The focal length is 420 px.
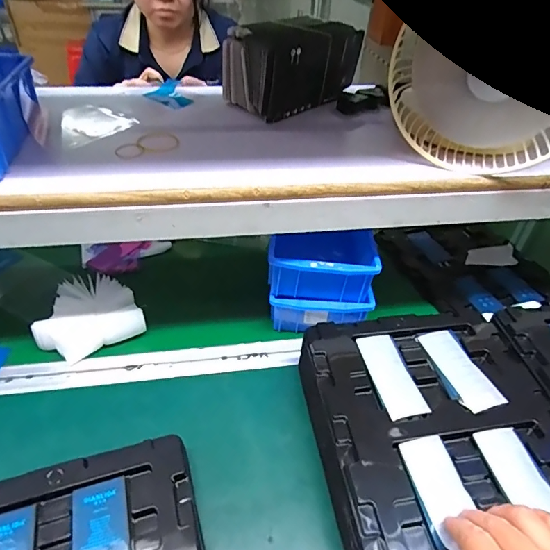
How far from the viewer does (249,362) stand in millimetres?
534

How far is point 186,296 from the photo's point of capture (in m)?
0.828

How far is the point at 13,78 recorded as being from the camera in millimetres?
416

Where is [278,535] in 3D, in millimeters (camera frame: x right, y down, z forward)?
(3, 238, 385)

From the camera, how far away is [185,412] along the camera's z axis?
46.6 cm

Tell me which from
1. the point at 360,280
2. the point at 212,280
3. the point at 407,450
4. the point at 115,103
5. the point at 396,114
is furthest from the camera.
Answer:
the point at 212,280

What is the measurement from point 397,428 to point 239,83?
438mm

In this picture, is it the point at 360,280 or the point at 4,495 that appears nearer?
the point at 4,495

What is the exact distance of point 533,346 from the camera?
0.458 meters

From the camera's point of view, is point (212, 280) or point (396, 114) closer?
point (396, 114)

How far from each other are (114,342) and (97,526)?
0.222 metres

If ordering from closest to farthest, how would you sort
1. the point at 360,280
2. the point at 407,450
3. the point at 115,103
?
the point at 407,450 < the point at 360,280 < the point at 115,103

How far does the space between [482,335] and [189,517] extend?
358 mm

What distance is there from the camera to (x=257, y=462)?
434 millimetres

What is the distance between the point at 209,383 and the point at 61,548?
208 mm

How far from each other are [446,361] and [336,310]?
141 millimetres

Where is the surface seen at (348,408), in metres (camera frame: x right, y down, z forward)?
(0.070, 0.128, 0.403)

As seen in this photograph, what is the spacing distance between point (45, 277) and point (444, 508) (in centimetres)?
65.1

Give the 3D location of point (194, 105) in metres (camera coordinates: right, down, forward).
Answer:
(-0.104, -0.221, 0.546)

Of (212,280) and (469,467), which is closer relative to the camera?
(469,467)

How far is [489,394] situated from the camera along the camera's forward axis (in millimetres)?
415

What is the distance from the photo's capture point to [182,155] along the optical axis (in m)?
0.457

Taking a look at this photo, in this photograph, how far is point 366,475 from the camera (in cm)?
35.4
